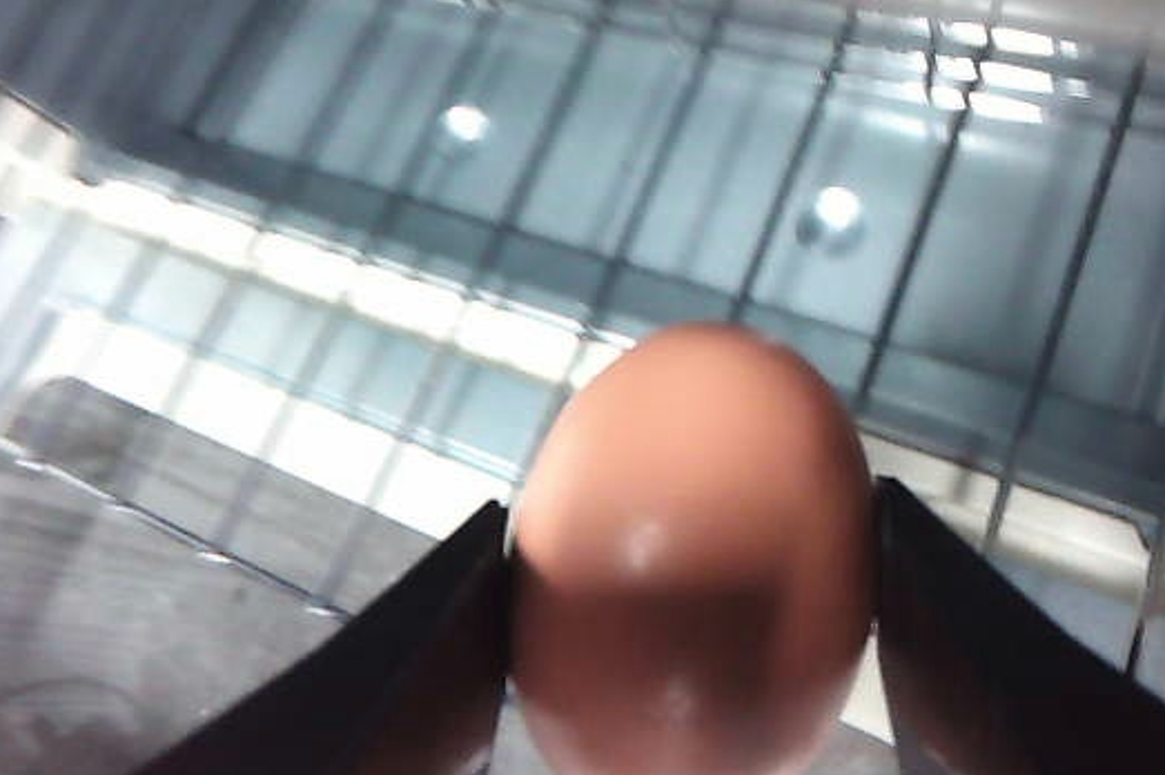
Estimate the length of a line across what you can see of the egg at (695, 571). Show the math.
Physical size ≈ 3.8 cm
Endpoints: (515, 571), (872, 571)
Apparent size = 872 − 515 = 357 px
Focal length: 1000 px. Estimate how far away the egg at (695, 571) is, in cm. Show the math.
Depth = focal length × physical size / apparent size = 1000 × 3.8 / 357 = 10.6 cm
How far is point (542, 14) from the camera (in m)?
0.271
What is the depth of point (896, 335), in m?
0.206
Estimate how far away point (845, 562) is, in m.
0.105
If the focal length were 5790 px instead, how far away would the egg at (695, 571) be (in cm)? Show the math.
Depth = focal length × physical size / apparent size = 5790 × 3.8 / 357 = 61.6 cm
